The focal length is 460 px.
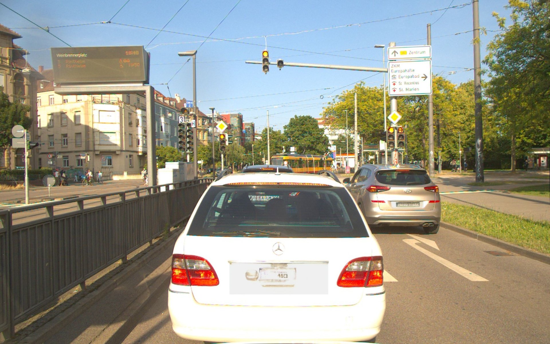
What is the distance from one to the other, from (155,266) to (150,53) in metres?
4.12

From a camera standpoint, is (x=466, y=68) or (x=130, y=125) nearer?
(x=466, y=68)

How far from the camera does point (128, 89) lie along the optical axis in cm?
839

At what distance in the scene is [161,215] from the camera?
8.49 m

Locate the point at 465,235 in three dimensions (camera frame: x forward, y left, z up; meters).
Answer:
(10.89, -4.38, -1.49)

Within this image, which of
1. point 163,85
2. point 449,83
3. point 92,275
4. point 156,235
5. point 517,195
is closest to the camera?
point 92,275

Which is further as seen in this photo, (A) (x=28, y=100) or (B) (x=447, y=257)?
(A) (x=28, y=100)

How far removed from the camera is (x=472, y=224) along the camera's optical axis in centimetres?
1175

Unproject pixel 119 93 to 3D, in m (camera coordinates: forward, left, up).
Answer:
(8.45, 2.93, 1.32)

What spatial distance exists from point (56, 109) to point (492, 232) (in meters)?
78.9

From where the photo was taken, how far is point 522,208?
1408cm

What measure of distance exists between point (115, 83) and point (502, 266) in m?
7.28

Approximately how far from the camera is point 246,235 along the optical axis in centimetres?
333

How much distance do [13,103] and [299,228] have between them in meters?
47.6

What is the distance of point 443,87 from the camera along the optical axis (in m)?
49.7

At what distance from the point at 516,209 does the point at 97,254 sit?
492 inches

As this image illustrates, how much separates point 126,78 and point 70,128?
241 feet

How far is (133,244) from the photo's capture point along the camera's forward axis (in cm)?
676

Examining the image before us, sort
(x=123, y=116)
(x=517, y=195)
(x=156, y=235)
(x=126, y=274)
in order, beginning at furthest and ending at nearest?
(x=123, y=116)
(x=517, y=195)
(x=156, y=235)
(x=126, y=274)

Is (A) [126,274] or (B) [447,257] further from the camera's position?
(B) [447,257]

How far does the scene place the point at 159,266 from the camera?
674cm

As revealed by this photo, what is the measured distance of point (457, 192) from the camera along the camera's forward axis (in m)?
23.0

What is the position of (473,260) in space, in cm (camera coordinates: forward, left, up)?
(797, -334, -150)
